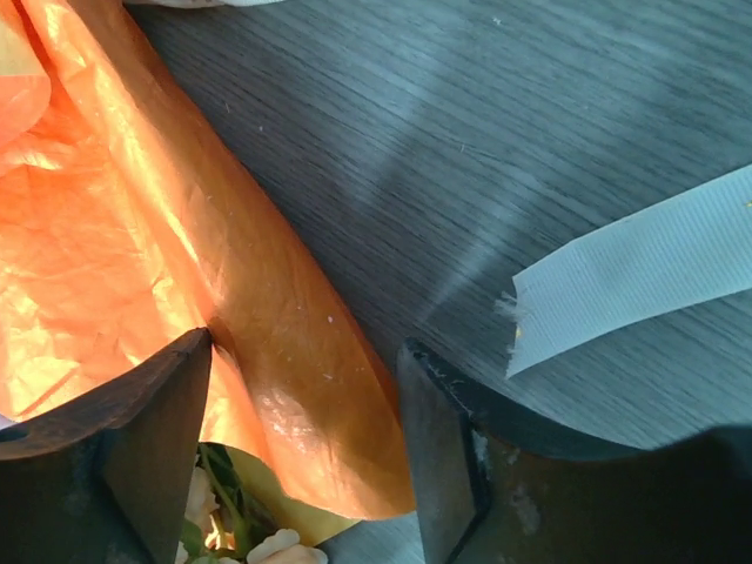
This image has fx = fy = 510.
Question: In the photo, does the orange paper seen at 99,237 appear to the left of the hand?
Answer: yes

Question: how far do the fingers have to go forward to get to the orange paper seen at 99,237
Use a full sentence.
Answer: The orange paper seen at 99,237 lies ahead of the gripper tips, along the gripper axis, by 37 mm.

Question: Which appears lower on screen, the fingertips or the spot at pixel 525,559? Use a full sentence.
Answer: In the image, the spot at pixel 525,559 appears lower than the fingertips.

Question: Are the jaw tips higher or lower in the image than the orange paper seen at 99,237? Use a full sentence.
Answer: The jaw tips are lower in the image.

